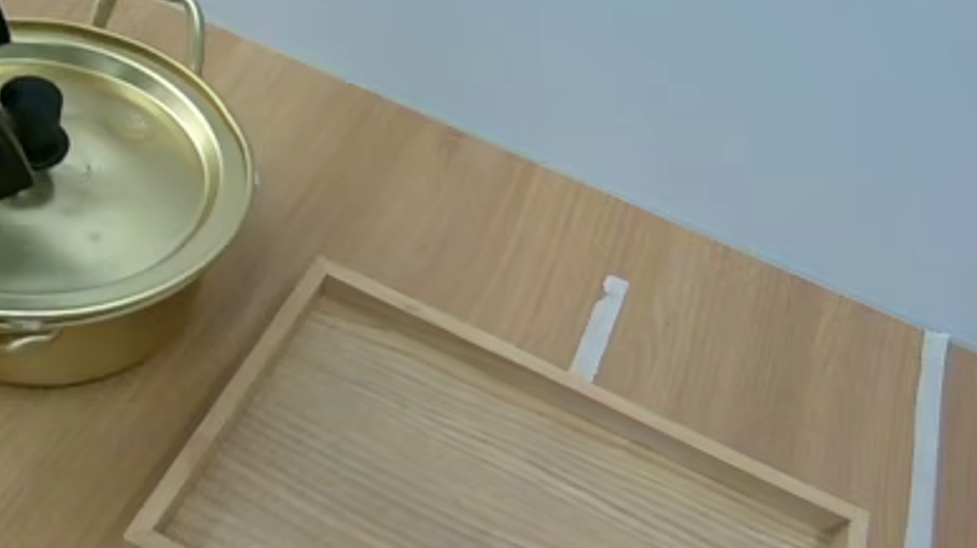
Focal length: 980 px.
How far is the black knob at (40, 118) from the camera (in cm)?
34.5
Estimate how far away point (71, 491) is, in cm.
38.0
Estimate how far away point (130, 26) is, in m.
0.54
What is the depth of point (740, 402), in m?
0.46
